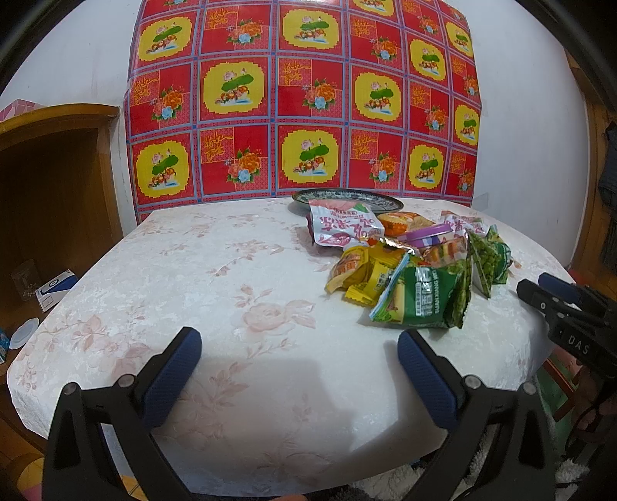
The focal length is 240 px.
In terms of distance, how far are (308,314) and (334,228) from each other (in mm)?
93

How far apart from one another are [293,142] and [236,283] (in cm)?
34.5

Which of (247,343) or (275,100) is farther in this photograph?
(275,100)

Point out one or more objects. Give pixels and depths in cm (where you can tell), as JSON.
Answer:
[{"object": "patterned plate", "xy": [347, 200]}, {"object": "big green bag", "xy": [428, 298], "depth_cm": 11.4}, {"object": "pink-and-white pouch", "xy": [343, 227], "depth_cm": 20.7}, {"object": "floral tablecloth", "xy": [216, 269], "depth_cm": 18.7}]

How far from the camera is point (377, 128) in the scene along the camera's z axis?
16.60 inches

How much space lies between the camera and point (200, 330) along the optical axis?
12.4 cm

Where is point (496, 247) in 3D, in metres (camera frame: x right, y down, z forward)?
(0.161, -0.012, 0.142)

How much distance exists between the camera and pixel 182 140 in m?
0.362

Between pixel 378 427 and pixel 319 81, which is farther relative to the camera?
pixel 319 81

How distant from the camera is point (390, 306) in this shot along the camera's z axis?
0.121m

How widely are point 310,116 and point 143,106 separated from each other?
33.2 centimetres

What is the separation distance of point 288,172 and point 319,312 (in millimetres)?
360

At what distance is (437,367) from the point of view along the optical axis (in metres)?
0.071

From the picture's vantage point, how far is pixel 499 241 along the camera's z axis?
0.155 m

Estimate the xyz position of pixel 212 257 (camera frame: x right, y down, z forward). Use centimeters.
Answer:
(-7.9, -0.5, 20.8)

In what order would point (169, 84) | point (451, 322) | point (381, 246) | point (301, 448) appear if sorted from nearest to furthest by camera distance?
point (301, 448)
point (451, 322)
point (381, 246)
point (169, 84)

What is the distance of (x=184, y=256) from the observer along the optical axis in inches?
8.21

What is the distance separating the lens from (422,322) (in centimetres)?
11.6
